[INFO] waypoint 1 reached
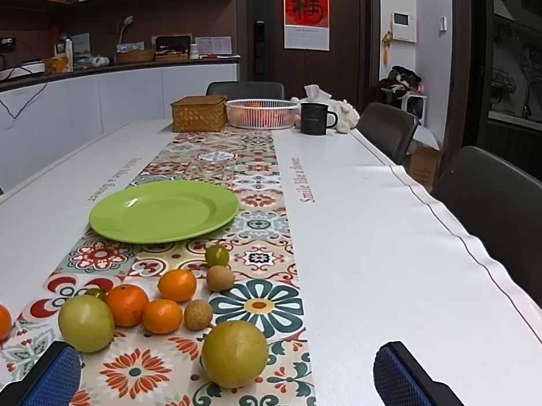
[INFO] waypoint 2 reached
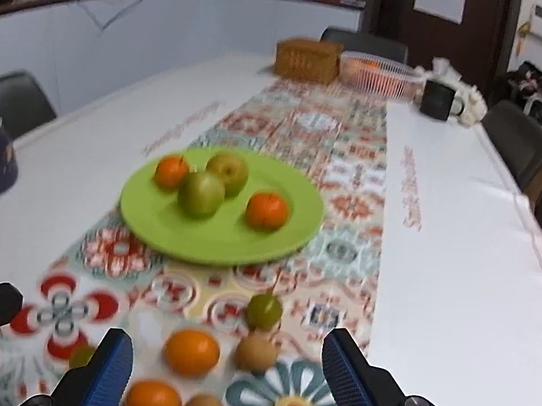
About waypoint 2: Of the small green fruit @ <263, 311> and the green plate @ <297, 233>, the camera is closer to the small green fruit.
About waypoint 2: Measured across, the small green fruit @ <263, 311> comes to 1 inch.
